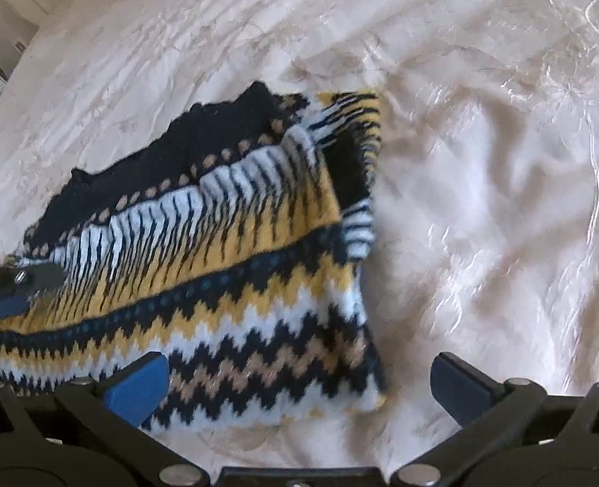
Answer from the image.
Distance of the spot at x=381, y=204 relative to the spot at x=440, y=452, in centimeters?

17.4 centimeters

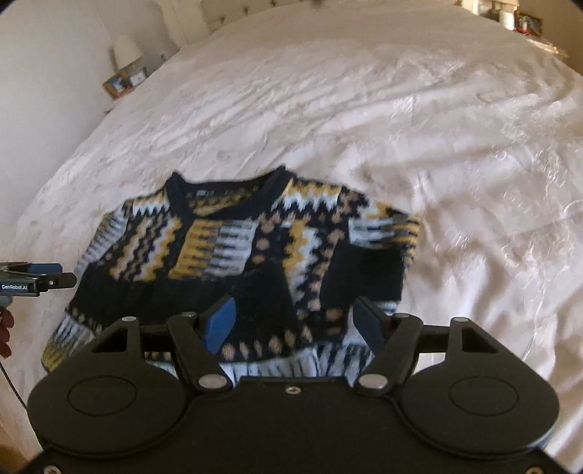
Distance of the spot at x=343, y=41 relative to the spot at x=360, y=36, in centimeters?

7.0 centimeters

